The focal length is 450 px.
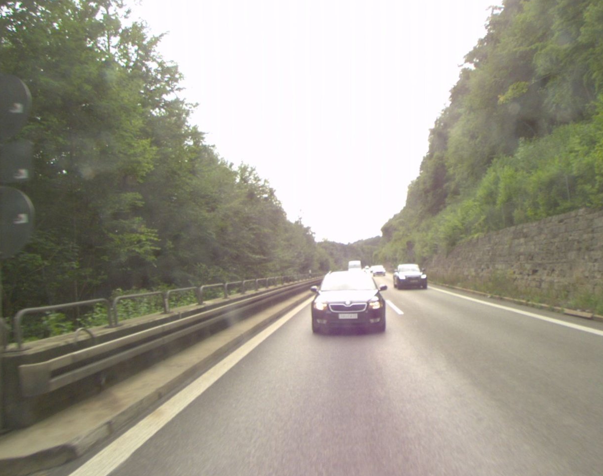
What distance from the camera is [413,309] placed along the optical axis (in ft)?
52.5

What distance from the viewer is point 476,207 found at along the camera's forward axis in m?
30.3

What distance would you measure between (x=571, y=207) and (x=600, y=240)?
3.65m

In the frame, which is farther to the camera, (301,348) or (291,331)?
(291,331)

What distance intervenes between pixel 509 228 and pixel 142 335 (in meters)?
19.7

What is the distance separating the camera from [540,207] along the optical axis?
1933 cm

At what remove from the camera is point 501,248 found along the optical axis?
22280mm

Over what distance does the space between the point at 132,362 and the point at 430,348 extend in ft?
17.8

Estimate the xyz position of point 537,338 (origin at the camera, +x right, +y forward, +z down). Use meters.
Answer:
(5.02, 9.02, 2.14)

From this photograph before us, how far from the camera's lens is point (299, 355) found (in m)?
8.59

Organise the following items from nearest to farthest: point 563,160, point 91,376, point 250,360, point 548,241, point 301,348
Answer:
point 91,376 < point 250,360 < point 301,348 < point 548,241 < point 563,160

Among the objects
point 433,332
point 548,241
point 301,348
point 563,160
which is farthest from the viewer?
point 563,160

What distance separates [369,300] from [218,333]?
3.94 m

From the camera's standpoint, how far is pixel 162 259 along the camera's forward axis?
25150mm

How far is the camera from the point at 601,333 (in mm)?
9273

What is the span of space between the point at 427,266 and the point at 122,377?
4302cm

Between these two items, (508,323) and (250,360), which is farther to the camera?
(508,323)

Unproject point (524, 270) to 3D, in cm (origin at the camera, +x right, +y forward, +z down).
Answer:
(889, 1712, 128)

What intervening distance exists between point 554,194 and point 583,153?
7.76 ft

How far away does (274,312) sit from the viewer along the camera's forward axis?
15771mm

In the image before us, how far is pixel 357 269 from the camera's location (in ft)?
224

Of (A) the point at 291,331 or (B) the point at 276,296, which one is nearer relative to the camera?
(A) the point at 291,331

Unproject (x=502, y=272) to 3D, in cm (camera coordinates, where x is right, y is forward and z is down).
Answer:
(991, 2122, 170)
